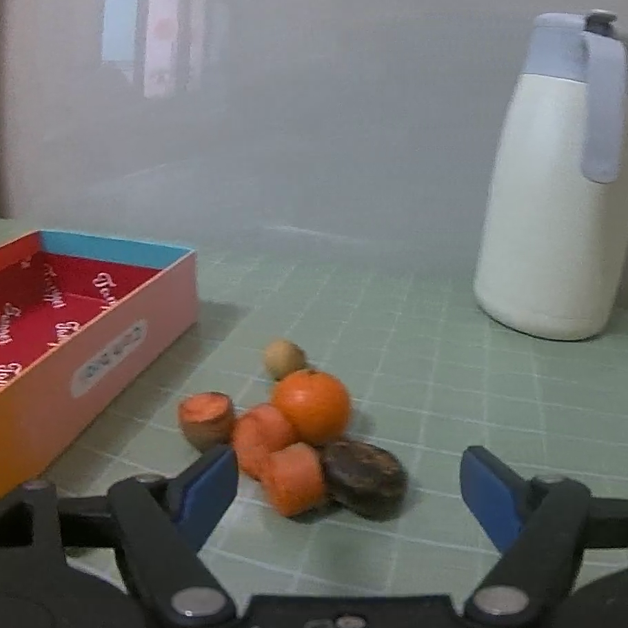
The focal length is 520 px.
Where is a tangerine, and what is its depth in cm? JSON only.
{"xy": [313, 403], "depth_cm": 26.1}
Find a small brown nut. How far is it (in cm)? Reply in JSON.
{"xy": [283, 358], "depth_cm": 32.3}
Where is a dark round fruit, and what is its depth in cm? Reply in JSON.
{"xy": [365, 477], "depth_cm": 22.4}
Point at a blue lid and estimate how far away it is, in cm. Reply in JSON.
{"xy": [557, 49], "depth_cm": 33.2}
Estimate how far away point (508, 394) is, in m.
0.34
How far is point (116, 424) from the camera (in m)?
0.28
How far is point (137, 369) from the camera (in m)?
0.32
